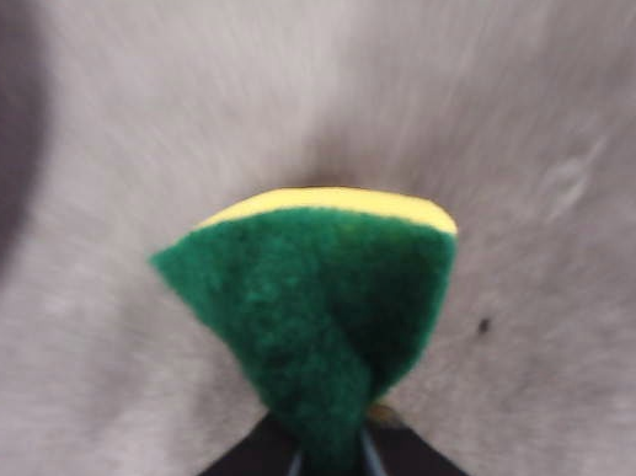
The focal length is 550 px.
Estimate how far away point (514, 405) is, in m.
0.145
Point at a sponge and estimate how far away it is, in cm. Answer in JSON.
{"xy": [319, 283], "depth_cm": 10.1}
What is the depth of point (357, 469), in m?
0.098
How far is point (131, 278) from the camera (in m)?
0.143
